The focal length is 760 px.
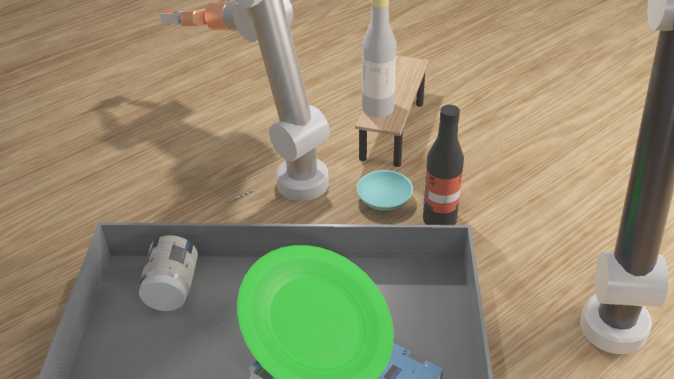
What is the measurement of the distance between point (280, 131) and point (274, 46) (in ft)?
0.490

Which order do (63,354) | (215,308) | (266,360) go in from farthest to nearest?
(215,308), (63,354), (266,360)

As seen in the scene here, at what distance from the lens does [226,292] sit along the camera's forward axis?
3.956 ft

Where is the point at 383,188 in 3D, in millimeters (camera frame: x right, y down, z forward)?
(85, -2, 1386)

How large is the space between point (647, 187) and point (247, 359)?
23.68 inches

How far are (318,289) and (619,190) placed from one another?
0.617 metres

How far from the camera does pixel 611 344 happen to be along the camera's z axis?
1.092 meters

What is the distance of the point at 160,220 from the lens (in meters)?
1.339

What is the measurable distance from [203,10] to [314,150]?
329 mm

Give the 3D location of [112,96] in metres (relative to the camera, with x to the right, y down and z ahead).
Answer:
(-0.484, -0.200, 1.635)

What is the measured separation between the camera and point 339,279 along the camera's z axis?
3.713 ft

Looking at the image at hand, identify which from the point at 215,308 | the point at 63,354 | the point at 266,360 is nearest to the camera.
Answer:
the point at 266,360

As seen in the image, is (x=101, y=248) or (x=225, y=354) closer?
(x=225, y=354)

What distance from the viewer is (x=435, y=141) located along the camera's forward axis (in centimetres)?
121.7

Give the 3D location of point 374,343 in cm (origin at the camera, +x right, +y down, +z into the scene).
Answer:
(5.3, 22.0, 108.7)

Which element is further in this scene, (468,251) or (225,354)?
(468,251)

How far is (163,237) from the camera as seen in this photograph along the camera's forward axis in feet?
3.925

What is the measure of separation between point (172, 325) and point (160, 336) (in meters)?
0.025

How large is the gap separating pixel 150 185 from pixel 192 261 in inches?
10.97

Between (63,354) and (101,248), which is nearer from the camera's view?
(63,354)

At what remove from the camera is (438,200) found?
49.77 inches

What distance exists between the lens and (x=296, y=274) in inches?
43.68

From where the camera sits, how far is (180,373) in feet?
3.585
